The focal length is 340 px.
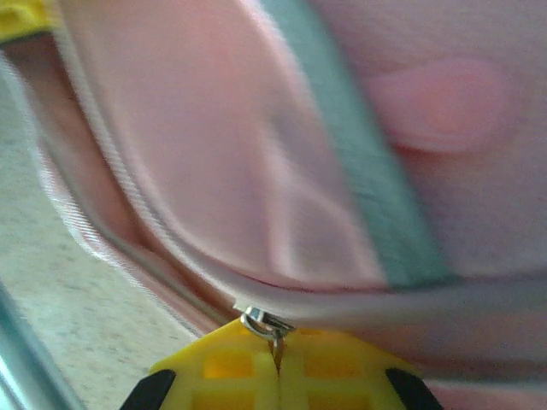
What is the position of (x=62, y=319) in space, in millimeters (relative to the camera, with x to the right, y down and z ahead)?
(-145, 76, 227)

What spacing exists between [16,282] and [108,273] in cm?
9.1

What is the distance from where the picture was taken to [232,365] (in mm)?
72

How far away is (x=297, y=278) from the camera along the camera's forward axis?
0.072 m

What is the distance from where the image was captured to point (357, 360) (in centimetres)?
6.7

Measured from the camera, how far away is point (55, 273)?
0.227 m

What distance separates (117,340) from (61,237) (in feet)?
0.256

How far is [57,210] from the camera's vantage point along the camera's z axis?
0.730ft

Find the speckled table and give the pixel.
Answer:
(50, 281)

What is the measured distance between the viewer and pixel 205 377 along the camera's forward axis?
0.065m

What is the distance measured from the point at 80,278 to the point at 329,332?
20.0 centimetres

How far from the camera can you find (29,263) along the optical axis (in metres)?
0.236

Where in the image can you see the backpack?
[213, 128]

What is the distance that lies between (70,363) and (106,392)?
3.5 centimetres

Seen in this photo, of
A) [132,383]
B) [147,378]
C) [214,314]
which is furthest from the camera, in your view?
[132,383]

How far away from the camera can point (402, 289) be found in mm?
69

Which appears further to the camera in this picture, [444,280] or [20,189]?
[20,189]

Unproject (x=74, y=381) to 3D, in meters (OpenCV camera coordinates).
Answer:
(-0.137, 0.118, 0.226)

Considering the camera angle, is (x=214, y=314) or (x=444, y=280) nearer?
(x=444, y=280)
